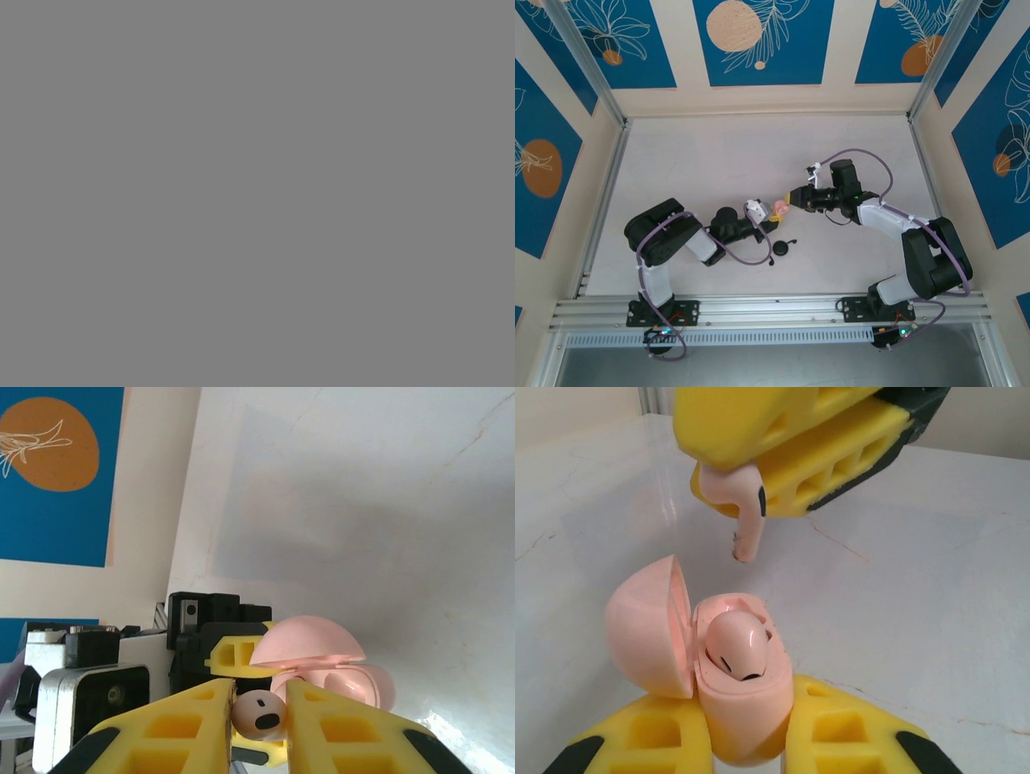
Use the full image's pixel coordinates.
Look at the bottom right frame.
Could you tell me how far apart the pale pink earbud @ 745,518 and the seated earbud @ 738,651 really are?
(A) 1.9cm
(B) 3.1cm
B
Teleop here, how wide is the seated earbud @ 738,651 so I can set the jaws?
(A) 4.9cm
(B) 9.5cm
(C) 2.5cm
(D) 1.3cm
D
